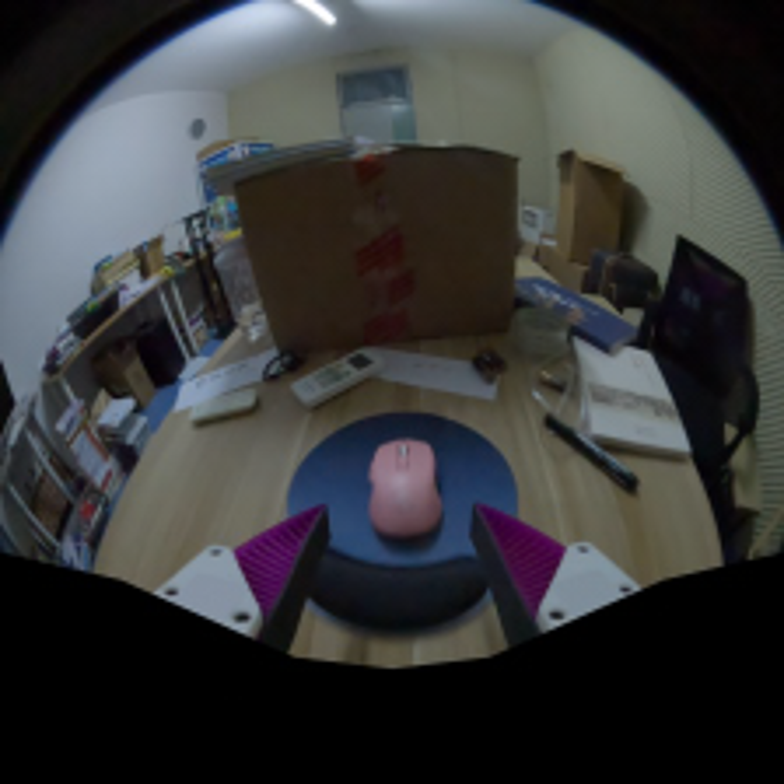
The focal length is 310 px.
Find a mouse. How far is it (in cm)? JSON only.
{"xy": [404, 498], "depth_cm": 24.8}
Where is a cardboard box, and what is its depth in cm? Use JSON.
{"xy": [407, 243], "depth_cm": 40.8}
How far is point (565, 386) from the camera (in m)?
0.378
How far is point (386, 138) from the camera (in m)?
2.636
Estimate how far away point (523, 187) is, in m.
2.760
